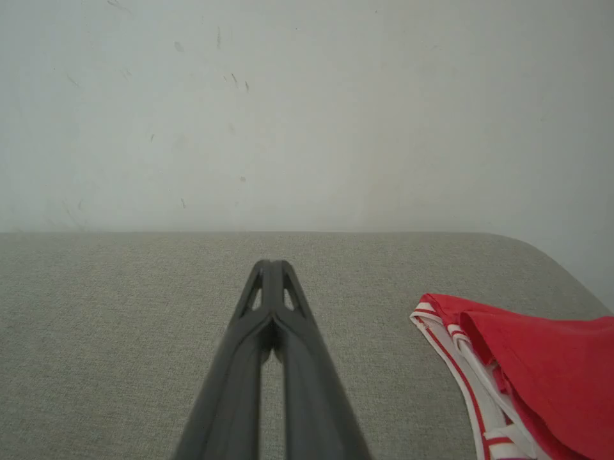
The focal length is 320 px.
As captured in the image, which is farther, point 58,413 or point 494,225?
point 494,225

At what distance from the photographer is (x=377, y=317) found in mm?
303

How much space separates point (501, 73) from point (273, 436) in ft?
1.782

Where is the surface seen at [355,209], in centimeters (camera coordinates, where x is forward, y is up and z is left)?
(59.3, 3.8, -8.7)

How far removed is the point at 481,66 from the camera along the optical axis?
0.471 metres

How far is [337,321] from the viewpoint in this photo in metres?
0.298

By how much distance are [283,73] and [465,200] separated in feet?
1.233

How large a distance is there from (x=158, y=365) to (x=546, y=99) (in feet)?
2.016

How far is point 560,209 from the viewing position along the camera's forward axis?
1.893 feet

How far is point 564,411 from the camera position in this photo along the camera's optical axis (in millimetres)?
197

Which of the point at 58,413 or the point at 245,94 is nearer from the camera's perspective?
the point at 58,413

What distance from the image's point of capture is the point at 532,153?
53.1 centimetres

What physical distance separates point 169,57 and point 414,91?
38.1 centimetres

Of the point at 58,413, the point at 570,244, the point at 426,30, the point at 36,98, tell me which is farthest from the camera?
the point at 570,244

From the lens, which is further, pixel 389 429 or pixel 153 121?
pixel 153 121

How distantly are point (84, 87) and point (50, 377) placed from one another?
1.564 ft

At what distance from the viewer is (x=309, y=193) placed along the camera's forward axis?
1.903 ft

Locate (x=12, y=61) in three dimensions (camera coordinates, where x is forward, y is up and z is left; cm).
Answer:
(47.1, 28.9, 50.0)

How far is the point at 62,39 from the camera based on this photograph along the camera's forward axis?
1.492 ft

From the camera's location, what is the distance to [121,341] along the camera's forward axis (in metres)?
0.269

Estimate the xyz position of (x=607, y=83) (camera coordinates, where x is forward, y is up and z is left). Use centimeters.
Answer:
(47.6, 21.2, -43.3)

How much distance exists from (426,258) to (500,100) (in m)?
0.283

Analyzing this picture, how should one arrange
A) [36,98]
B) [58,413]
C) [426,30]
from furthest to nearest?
[36,98] > [426,30] > [58,413]
